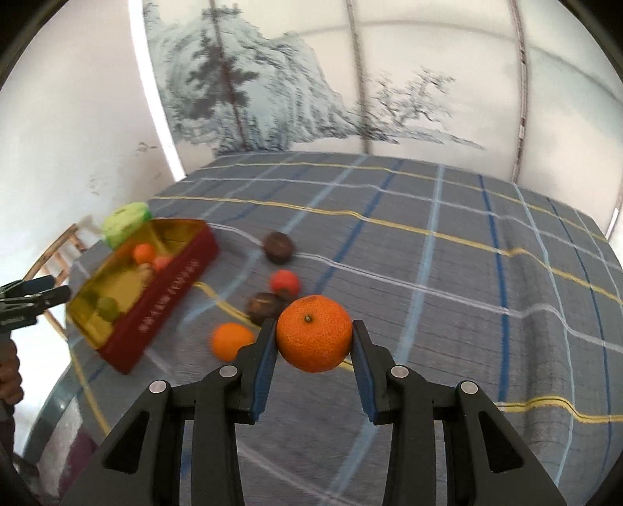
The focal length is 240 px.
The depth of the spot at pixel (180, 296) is 27.6 cm.
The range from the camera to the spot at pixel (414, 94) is 51.6 cm.
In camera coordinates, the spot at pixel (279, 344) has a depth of 10.9 cm.
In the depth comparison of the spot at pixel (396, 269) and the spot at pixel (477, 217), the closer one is the spot at pixel (396, 269).
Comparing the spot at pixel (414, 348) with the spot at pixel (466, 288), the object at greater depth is the spot at pixel (466, 288).
